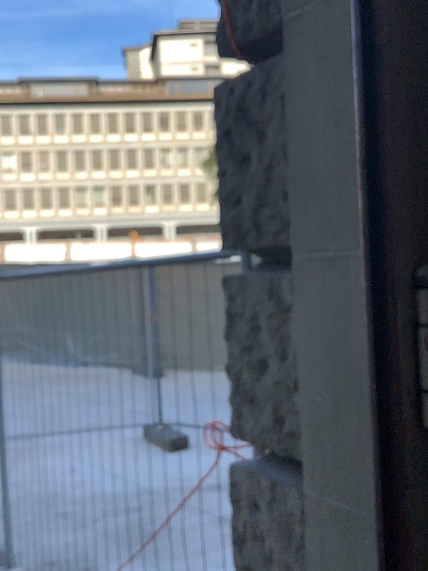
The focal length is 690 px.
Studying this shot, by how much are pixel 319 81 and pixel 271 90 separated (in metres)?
0.16

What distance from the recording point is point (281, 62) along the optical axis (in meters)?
1.49

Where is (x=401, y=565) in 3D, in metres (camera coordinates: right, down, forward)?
(0.28, 0.41, 1.03)

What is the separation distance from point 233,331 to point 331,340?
46 cm

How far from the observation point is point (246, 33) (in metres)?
1.69

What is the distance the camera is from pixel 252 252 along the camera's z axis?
67.9 inches

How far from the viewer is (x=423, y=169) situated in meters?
1.02

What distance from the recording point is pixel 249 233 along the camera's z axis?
173 cm

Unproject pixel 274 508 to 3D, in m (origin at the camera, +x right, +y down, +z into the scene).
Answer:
(0.15, 0.54, 1.69)

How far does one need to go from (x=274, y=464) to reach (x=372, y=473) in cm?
69

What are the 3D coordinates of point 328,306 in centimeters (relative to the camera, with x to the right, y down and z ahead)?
(23, 4, 142)

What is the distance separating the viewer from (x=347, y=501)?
1.36 meters

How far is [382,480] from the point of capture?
103cm

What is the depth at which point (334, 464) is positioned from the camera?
4.68 feet

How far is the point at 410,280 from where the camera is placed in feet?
3.34
